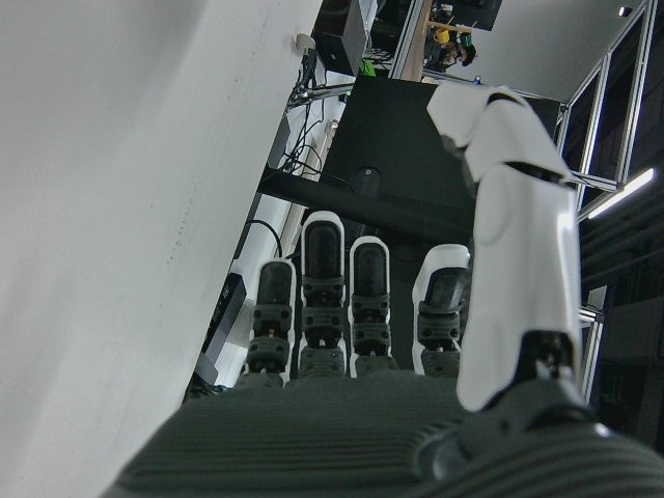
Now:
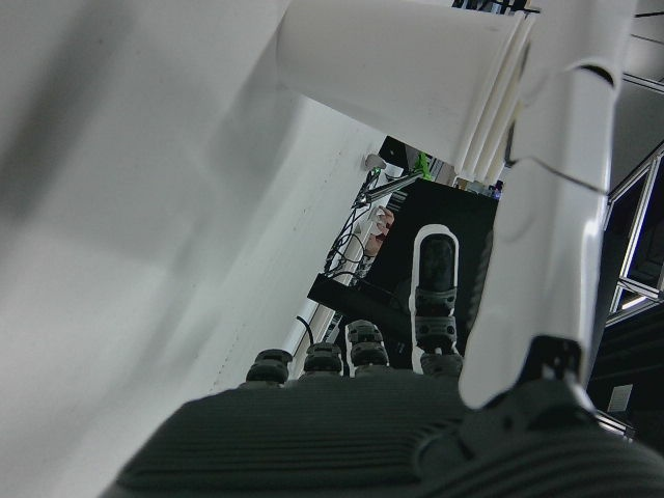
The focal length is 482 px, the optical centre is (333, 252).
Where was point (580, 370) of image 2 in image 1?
on the gripper
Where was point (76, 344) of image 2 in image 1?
[26, 147]
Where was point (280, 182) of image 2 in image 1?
[202, 38]
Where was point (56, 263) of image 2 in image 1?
out of view
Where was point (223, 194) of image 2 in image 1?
[143, 34]
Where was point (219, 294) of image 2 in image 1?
[160, 143]
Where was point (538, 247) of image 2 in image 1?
moved
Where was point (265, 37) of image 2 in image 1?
out of view
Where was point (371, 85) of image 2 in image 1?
out of view
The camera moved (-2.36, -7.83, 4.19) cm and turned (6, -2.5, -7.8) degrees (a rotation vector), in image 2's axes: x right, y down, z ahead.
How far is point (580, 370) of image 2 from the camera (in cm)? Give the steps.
In image 1: it moves with the camera, so can't triangulate
Depth by eye ≈ 7.8 cm
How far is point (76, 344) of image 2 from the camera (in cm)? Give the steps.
In image 1: (26, 147)
Lens distortion: small
With the camera's turn undone = (26, 147) rotated by (-6, 2.5, 7.8) degrees = (73, 164)
Shift in y = 164 - 344 = -180 px
Pixels from centre = 164 - 252 = -88 px
Depth = (focal length × move down - pixels from centre × move ahead) / shift = (482 × (-7.83) - (-88) × 4.19) / (-180) = (-3774.06 - (-368.72)) / (-180) = -3405.34 / (-180) = 18.9 cm
